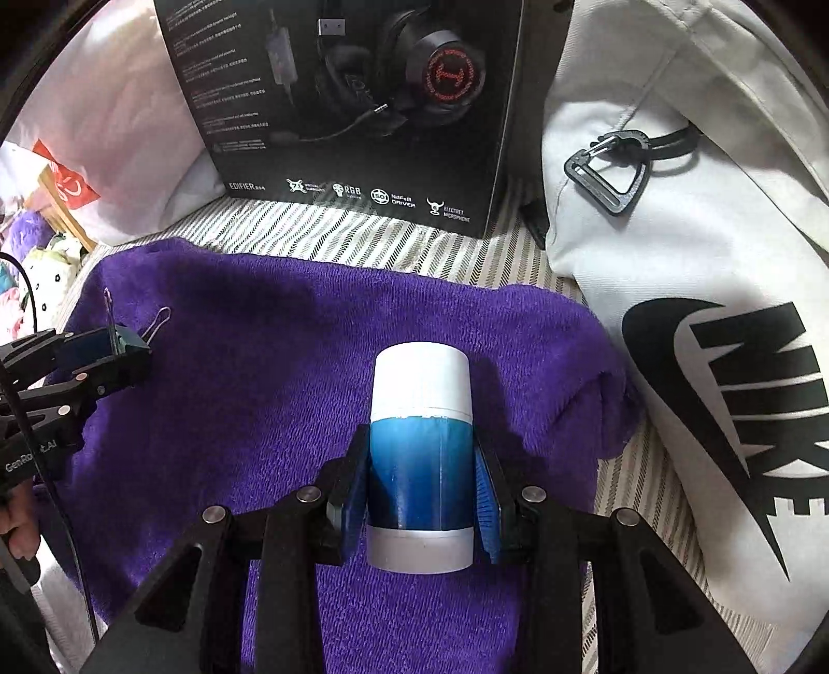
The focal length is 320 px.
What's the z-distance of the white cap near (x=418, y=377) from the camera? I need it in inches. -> 4.0 in
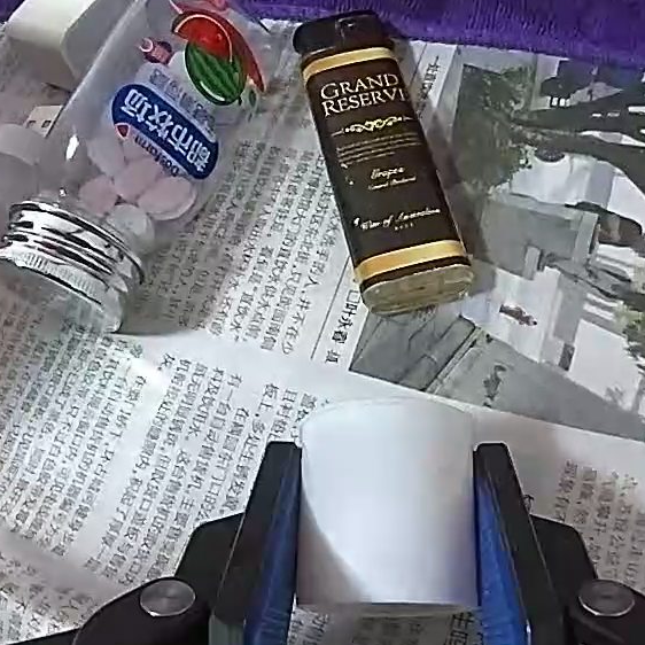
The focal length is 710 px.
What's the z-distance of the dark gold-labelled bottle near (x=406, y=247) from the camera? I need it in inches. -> 5.5 in
